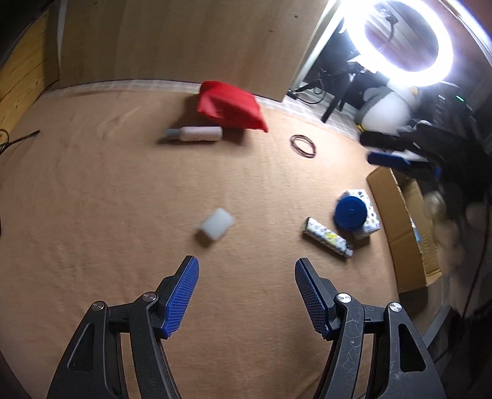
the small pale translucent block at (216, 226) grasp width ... 2.1 centimeters
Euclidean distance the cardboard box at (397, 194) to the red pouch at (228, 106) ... 32.3 centimeters
